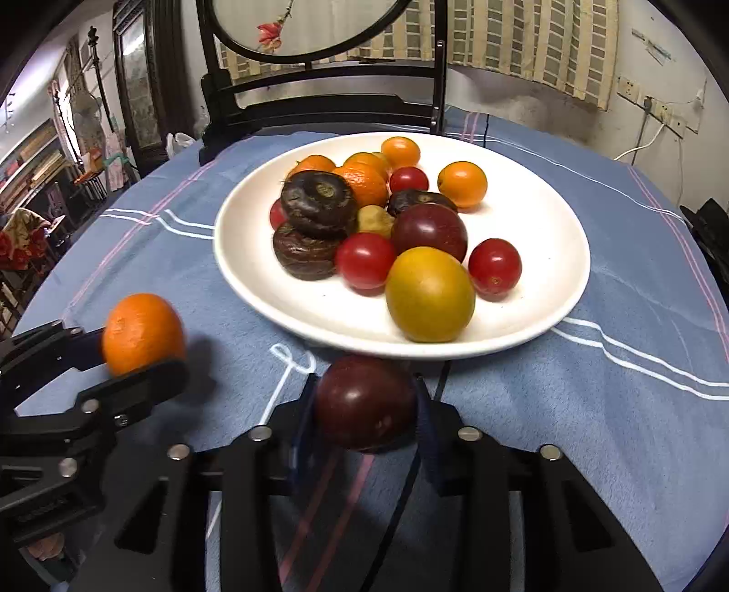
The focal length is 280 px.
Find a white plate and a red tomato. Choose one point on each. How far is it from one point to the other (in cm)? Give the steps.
White plate: at (522, 210), depth ≈ 19.1 cm
Red tomato: at (365, 257), depth ≈ 13.4 cm
Difference in the image plane ≈ 13.8 cm
Depth difference = 19.1 - 13.4 = 5.7 cm
Straight-line distance = √(difference in the image plane² + depth difference²) = √(13.8² + 5.7²) = 14.9 cm
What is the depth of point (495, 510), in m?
0.05
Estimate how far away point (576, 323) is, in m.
0.14
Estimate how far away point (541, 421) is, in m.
0.11
